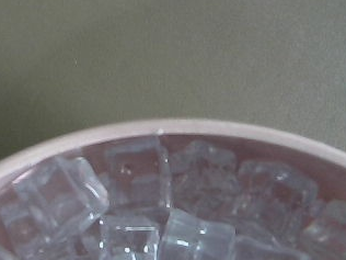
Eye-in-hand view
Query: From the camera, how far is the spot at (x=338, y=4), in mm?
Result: 227 millimetres
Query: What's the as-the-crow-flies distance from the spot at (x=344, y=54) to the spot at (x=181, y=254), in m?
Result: 0.117 metres
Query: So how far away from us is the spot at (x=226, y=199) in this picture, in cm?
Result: 18.2 centimetres
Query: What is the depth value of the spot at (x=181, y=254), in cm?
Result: 17.9 centimetres
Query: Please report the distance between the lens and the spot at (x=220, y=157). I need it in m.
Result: 0.180 metres
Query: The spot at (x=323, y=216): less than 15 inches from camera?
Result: yes
